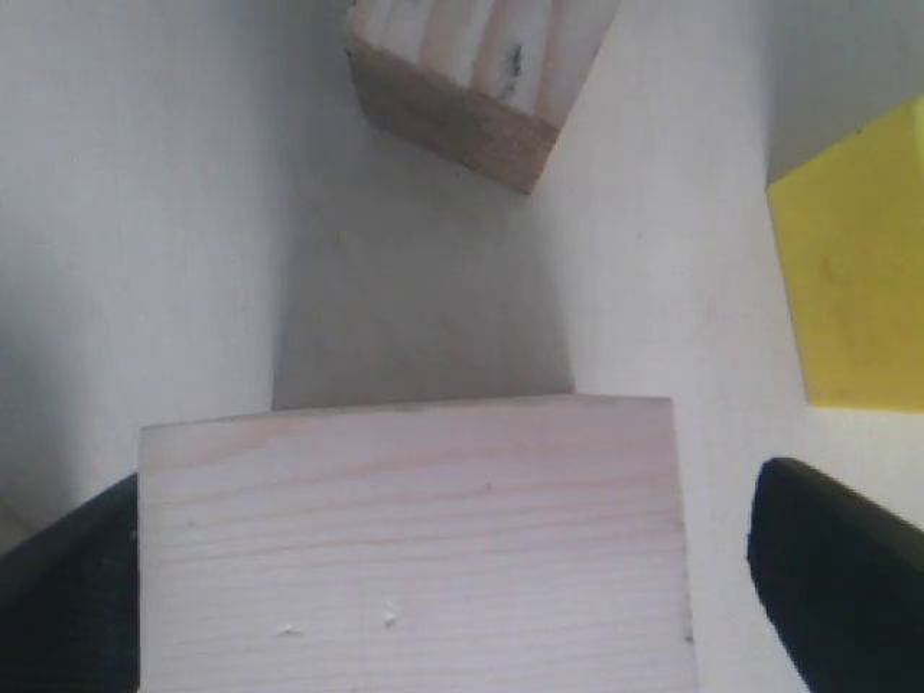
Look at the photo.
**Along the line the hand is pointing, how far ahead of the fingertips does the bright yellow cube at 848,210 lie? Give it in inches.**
Around 2.2 in to go.

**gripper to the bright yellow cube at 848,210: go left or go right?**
Easy: right.

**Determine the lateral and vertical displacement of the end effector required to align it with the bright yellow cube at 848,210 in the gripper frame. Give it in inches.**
Go 3.3 in to the right and 1.6 in up.

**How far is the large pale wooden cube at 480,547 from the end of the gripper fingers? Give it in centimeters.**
About 1.8 cm.

